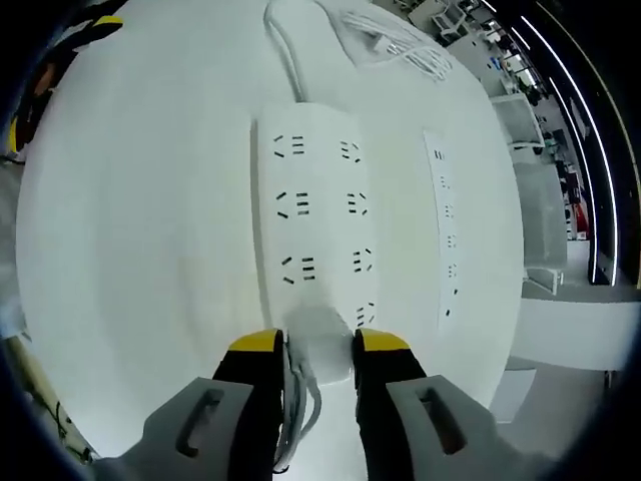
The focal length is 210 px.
Seen from the camera, of the spot at pixel (x=378, y=144) and the spot at pixel (x=348, y=336) the further one is the spot at pixel (x=378, y=144).
The actual distance between the spot at pixel (x=346, y=81) and the spot at pixel (x=348, y=336) is close to 0.262 metres.
The spot at pixel (x=263, y=218) lies at a distance from the spot at pixel (x=189, y=95) of about 0.144 metres.
